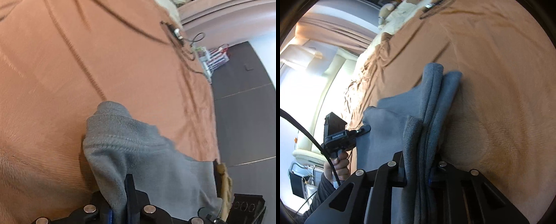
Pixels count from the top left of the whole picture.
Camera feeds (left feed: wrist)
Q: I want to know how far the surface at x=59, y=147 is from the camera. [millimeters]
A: Roughly 107mm.
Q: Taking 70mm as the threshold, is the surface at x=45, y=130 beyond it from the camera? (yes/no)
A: Yes.
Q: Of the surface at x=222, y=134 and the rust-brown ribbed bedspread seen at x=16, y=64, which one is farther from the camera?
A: The surface at x=222, y=134.
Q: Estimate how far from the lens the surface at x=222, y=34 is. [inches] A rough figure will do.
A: Roughly 51in.
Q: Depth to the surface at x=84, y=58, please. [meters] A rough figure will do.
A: Roughly 0.16m.
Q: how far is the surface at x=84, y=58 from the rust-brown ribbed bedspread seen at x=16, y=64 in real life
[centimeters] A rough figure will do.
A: Roughly 8cm.
